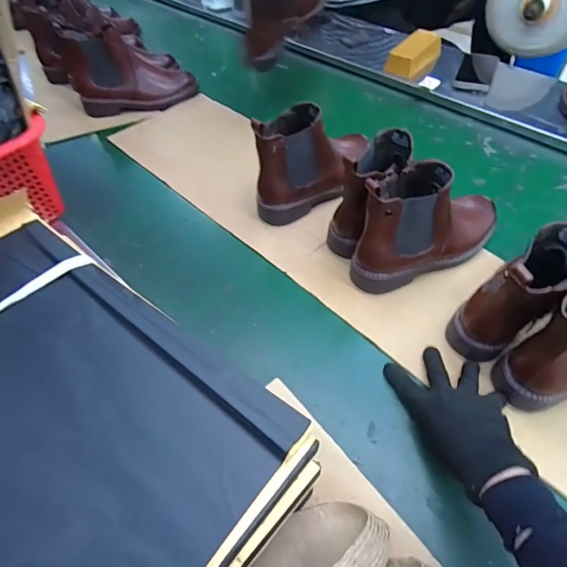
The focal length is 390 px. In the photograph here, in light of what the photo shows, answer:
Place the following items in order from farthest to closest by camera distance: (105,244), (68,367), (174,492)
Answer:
(105,244), (68,367), (174,492)

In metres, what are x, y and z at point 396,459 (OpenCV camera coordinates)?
(0.122, 0.191, 0.421)

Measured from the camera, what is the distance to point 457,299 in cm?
52.5

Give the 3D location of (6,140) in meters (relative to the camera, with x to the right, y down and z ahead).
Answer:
(-0.366, -0.188, 0.512)

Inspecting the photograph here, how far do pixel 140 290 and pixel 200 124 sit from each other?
538 mm

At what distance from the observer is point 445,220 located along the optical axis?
0.51 meters

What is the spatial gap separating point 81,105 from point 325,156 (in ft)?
2.03

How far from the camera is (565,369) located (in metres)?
0.39

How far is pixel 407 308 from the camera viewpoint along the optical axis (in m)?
0.53

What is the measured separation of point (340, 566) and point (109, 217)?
61.3 centimetres

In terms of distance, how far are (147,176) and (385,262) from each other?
18.70 inches

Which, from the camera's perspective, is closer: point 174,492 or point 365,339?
point 174,492

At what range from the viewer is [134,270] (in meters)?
0.58

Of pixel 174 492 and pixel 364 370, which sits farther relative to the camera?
pixel 364 370

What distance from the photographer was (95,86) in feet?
2.85

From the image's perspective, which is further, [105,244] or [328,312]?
[105,244]

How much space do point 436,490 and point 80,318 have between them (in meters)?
0.39

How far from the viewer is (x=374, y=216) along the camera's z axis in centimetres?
47.5

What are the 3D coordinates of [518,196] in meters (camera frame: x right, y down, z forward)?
(0.407, -0.151, 0.672)

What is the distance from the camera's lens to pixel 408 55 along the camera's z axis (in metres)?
0.85

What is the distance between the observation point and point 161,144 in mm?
873

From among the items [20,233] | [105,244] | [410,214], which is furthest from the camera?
[105,244]

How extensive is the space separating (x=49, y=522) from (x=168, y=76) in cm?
87.1
